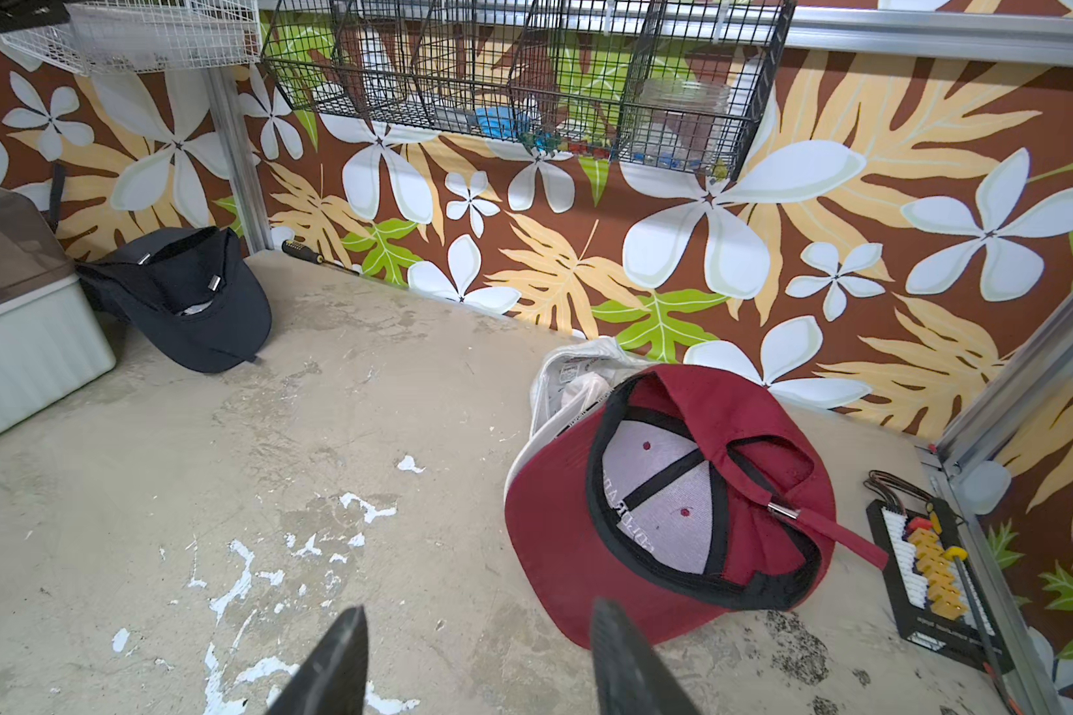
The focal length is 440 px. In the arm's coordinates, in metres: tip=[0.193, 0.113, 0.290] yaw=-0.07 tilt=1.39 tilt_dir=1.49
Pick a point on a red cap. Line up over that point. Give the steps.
Red cap: pixel (559, 531)
Spot straight below the gripper: below the image
Gap right in the image ≈ 0.076 m
Gap up in the image ≈ 0.186 m
Image right, in the arm's axes = (cos(yaw), sin(yaw)) = (cos(-0.07), sin(-0.07)) = (0.998, -0.070)
Image up, in the arm's axes = (-sin(yaw), cos(yaw)) = (0.070, 0.998)
Move = gap right × image right + gap up × image up = 0.076 × (0.998, -0.070) + 0.186 × (0.070, 0.998) = (0.089, 0.180) m
Goal = tip + move = (0.193, 0.113) + (0.089, 0.180) = (0.282, 0.293) m
Distance to move = √(0.089² + 0.180²) = 0.201 m
Lined up before moving (within 0.02 m)? 0.201 ≥ 0.02, so no
